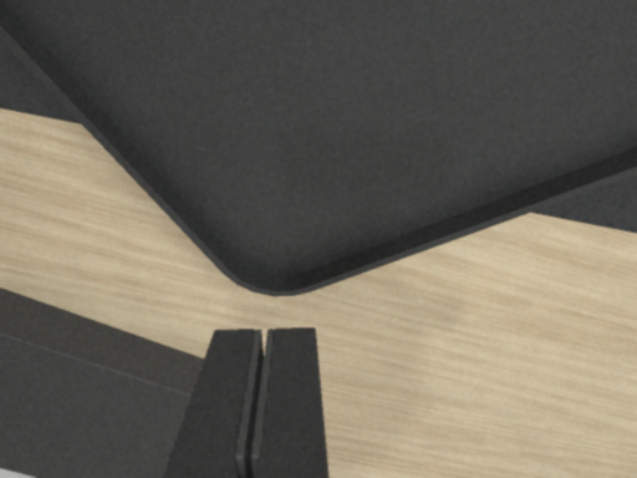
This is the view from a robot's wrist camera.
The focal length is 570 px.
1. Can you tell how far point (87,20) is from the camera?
23.9 cm or so.
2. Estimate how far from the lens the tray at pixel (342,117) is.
It's about 26.6 cm away.
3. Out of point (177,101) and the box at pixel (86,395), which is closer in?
The closer one is point (177,101).
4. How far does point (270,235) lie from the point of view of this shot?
31.7 cm or so.
